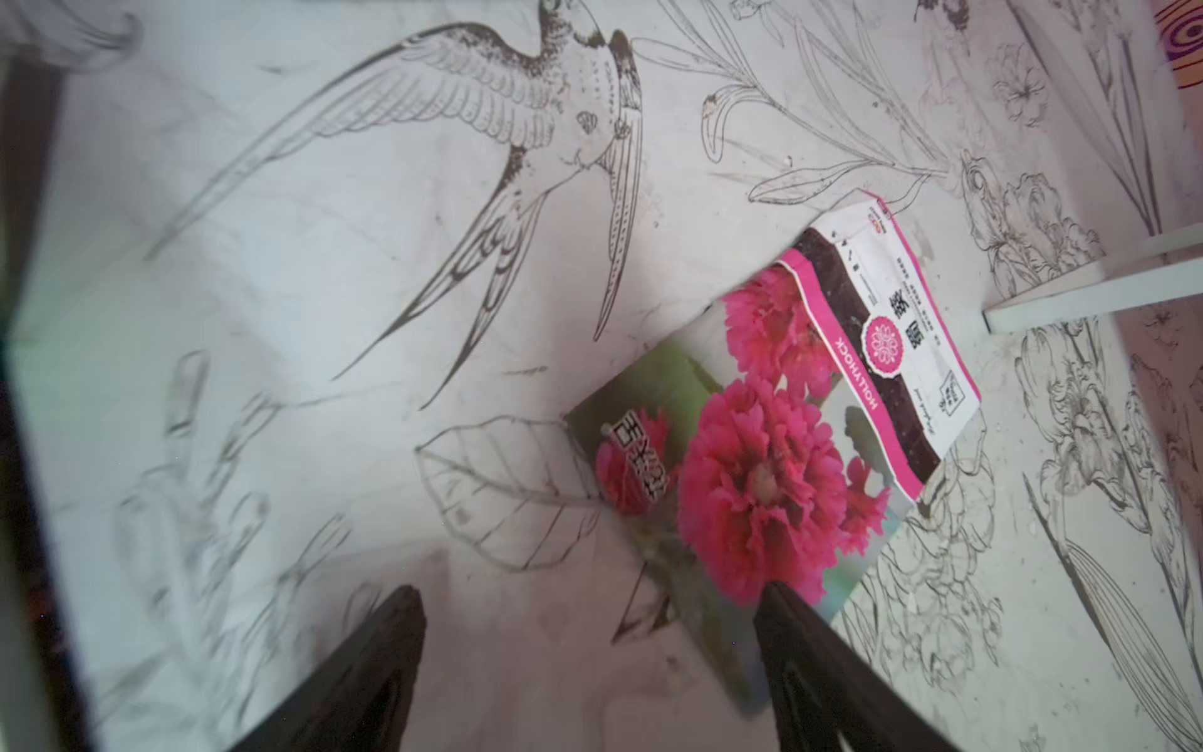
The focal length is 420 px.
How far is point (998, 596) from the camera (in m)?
0.188
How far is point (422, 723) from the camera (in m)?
0.106
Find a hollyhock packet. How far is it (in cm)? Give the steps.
Pixel: (766, 442)
Opposite edges: (701, 314), (883, 546)
Span in the image = √((883 − 701)² + (546 − 314)²) = 295 px
True span ≈ 11.3 cm
Distance from the camera = focal length × true span ÷ span in the image = 420 × 11.3 ÷ 295 = 16.1 cm
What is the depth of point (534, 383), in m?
0.127
